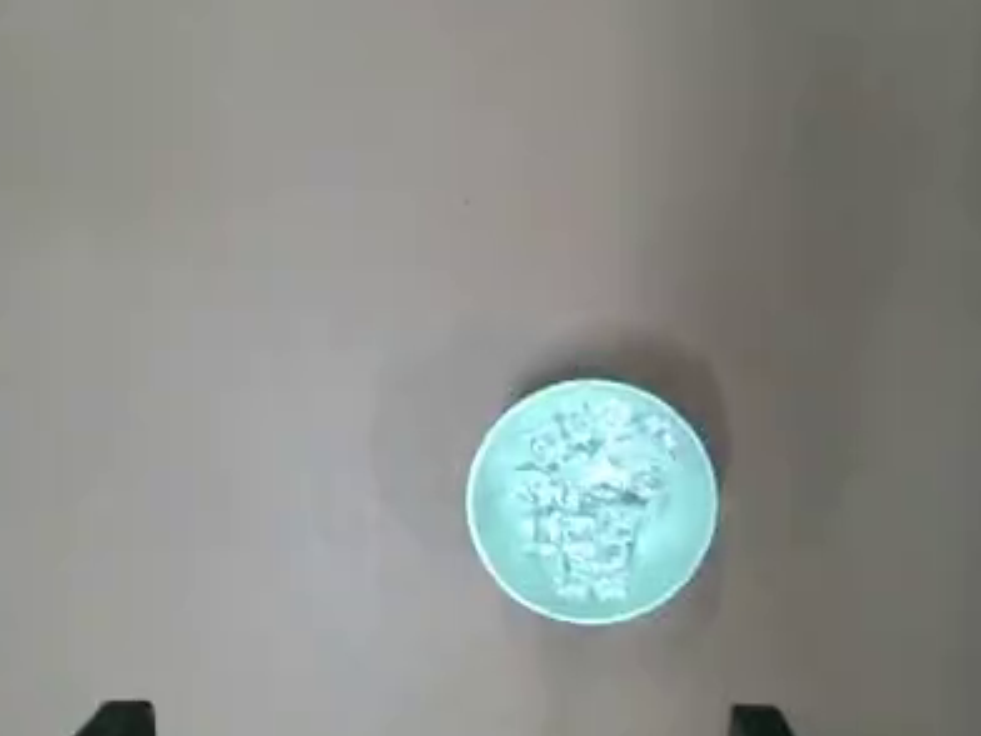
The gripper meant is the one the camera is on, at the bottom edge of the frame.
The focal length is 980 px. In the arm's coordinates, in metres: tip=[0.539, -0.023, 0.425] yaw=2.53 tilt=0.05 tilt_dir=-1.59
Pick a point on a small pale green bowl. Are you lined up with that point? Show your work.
Small pale green bowl: at (676, 539)
Spot straight below the gripper: (519, 434)
Error right in the picture: about 0.091 m
Error up in the picture: about -0.060 m
Picture right, in the arm's axes = (cos(yaw), sin(yaw)) = (cos(2.53), sin(2.53)) = (-0.819, 0.574)
Picture up, in the arm's axes = (-sin(yaw), cos(yaw)) = (-0.574, -0.819)
Move = error right * picture right + error up * picture up = 0.091 * (-0.819, 0.574) + (-0.060) * (-0.574, -0.819) = (-0.040, 0.101) m
New position = tip + move = (0.539, -0.023) + (-0.040, 0.101) = (0.499, 0.078) m
Length of the move = sqrt((-0.040)^2 + 0.101^2) = 0.109 m
Lined up (within 0.02 m)? 0.109 >= 0.02, so no
